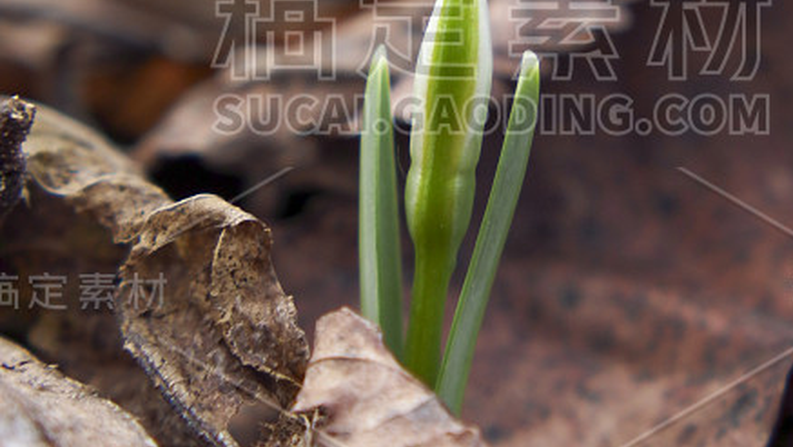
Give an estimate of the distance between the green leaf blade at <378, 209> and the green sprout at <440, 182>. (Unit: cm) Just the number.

0.6

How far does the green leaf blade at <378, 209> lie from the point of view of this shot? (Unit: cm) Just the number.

17.6

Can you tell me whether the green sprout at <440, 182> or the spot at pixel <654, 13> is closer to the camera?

green sprout at <440, 182>

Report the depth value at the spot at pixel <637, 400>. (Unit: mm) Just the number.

193

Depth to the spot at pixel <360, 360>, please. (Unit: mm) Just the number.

166

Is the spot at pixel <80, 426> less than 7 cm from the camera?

no

